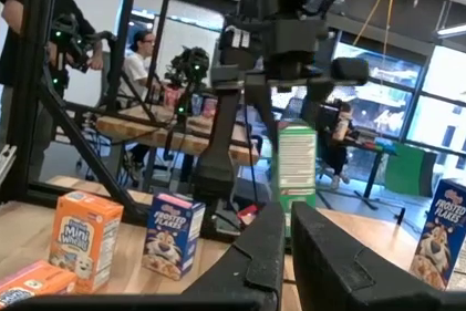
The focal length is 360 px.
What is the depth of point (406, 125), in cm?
492.9
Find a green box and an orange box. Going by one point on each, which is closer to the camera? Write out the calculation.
Green box: at (296, 157), depth ~ 40.1 cm
Orange box: at (39, 279), depth ~ 29.8 cm
Compare the depths: 29.8 < 40.1
Answer: orange box
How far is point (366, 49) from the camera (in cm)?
472.0
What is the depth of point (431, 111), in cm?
489.2
